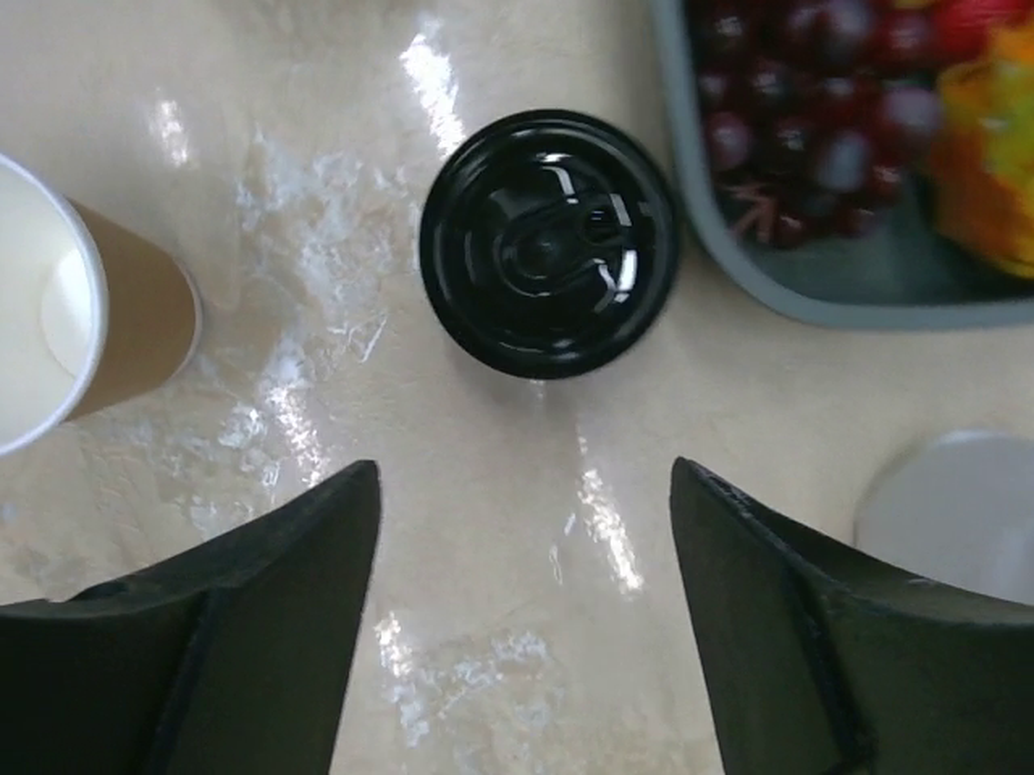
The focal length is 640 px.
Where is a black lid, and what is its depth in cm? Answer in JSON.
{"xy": [551, 233], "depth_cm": 23.6}
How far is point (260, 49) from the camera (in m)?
0.255
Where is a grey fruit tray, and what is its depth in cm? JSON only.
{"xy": [902, 278], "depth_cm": 27.1}
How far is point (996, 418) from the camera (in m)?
0.285
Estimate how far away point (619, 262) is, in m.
0.227
